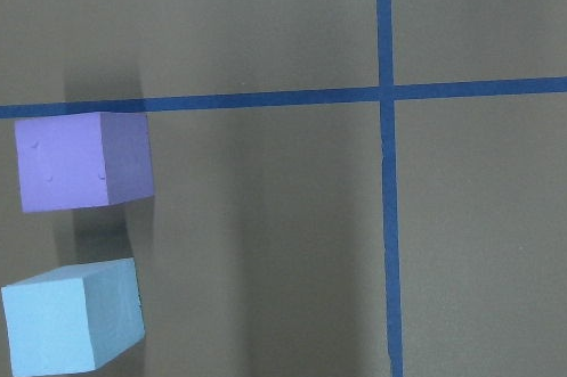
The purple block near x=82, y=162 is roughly 6 centimetres across.
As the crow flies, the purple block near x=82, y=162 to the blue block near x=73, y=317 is 10 centimetres.
